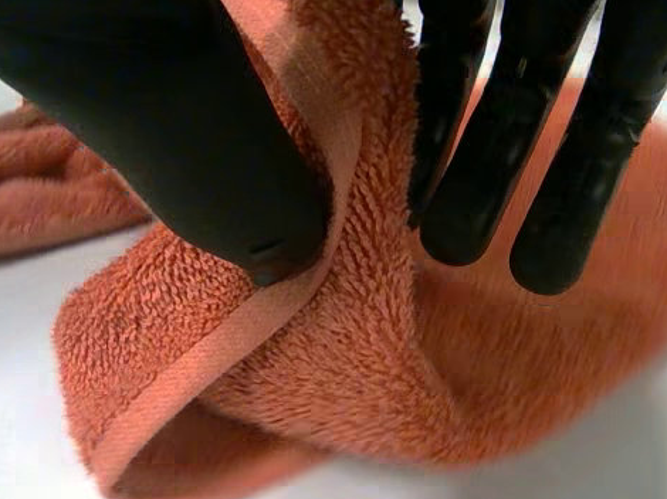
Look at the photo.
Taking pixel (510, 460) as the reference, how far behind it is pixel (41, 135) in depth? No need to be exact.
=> Looks like 0.13 metres.
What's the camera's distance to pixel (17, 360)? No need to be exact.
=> Close to 0.19 metres.
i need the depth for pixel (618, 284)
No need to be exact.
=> Close to 0.18 metres.
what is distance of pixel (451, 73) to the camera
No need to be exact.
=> 0.13 metres.
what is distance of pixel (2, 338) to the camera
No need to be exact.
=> About 0.19 metres from the camera.
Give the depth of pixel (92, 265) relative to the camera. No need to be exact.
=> Its depth is about 0.22 metres.
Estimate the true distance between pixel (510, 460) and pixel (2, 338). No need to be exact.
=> The distance is about 0.17 metres.
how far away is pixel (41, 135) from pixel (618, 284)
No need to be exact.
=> About 0.26 metres apart.
